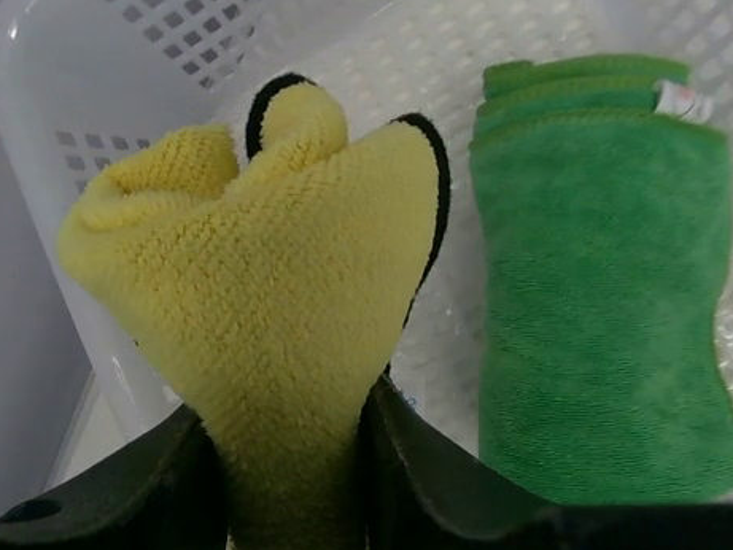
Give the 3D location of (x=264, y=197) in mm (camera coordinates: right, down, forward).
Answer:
(-16, -12, 97)

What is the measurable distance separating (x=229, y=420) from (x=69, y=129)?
0.178 metres

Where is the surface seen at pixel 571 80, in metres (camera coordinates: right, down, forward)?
(0.073, -0.069, 0.223)

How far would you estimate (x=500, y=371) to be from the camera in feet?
0.732

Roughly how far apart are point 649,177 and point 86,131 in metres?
0.209

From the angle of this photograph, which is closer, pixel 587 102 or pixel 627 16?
pixel 587 102

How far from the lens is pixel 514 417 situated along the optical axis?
0.216 meters

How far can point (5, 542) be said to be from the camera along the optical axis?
4.0 cm

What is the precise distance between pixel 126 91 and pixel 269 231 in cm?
19.9

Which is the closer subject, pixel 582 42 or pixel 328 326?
pixel 328 326

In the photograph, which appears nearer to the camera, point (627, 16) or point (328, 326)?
point (328, 326)

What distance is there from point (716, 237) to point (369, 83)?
0.164 metres

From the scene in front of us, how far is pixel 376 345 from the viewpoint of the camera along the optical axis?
0.113 metres

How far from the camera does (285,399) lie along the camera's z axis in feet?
0.337

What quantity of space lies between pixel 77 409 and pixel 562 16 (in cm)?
32.2

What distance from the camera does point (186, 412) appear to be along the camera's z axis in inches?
4.22

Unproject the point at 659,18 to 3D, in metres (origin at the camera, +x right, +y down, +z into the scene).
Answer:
(0.116, -0.102, 0.249)

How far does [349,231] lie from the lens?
0.104 m

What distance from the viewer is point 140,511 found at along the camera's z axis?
6.5cm

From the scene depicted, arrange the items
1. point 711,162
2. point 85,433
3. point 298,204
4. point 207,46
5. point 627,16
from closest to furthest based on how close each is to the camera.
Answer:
point 298,204
point 711,162
point 627,16
point 207,46
point 85,433

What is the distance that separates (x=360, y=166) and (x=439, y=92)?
0.645ft

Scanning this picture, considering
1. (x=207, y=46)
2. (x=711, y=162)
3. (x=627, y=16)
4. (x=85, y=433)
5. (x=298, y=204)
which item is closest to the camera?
(x=298, y=204)

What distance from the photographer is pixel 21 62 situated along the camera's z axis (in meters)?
0.221
